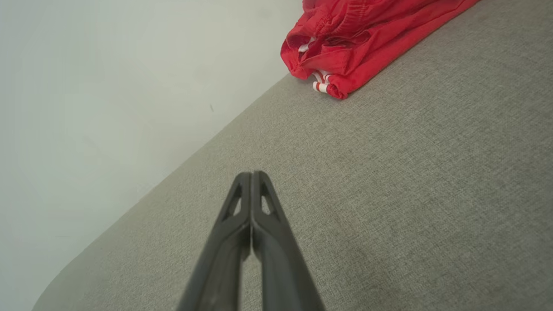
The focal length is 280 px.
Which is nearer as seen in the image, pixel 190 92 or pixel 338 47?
pixel 338 47

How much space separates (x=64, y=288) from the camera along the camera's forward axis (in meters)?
0.401

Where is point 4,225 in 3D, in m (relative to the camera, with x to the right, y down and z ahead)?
(-0.695, 0.180, 0.648)

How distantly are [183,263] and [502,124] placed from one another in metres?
0.267

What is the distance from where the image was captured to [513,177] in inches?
5.67

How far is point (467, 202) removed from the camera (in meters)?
0.151

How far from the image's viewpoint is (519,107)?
16.3 cm

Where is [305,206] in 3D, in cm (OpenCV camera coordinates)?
(2.2, 3.9, 21.4)

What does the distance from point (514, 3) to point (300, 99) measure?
0.200 metres

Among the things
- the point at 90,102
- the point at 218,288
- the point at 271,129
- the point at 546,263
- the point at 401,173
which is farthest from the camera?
the point at 90,102

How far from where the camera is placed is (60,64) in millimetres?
485

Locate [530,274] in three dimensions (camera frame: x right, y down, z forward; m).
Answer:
(0.109, 0.051, 0.120)

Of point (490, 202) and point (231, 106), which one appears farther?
point (231, 106)

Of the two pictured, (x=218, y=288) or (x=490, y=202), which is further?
(x=490, y=202)

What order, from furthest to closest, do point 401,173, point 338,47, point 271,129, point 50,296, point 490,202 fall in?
point 50,296 → point 271,129 → point 338,47 → point 401,173 → point 490,202

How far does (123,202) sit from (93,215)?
93mm

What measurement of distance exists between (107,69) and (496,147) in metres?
0.589

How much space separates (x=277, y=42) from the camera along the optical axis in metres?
0.539

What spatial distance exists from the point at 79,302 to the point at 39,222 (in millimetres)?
479

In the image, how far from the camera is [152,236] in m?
0.327

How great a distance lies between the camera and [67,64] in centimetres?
48.7

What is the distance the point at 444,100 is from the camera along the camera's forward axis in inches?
7.81

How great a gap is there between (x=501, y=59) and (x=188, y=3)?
46.9cm
